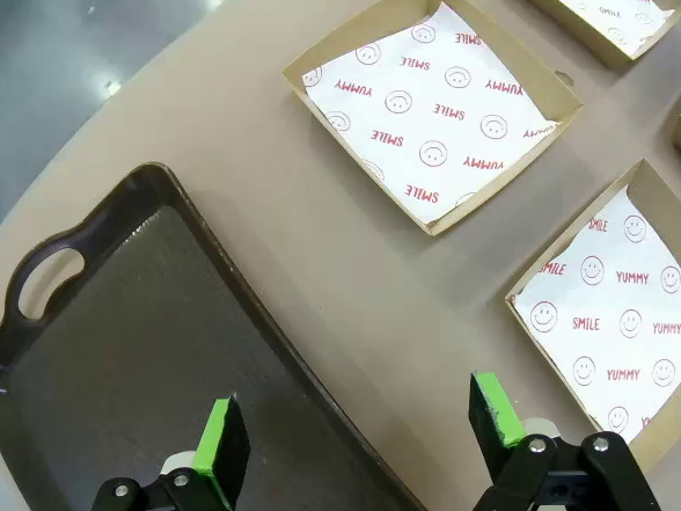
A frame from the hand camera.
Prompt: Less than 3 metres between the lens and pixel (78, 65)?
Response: yes

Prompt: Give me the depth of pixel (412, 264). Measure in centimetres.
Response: 24.5

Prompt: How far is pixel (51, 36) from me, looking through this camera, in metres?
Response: 1.172

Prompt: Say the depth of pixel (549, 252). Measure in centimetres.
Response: 22.0

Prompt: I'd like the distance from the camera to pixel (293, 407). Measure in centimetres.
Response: 23.8

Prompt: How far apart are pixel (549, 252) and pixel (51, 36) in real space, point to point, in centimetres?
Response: 176.6

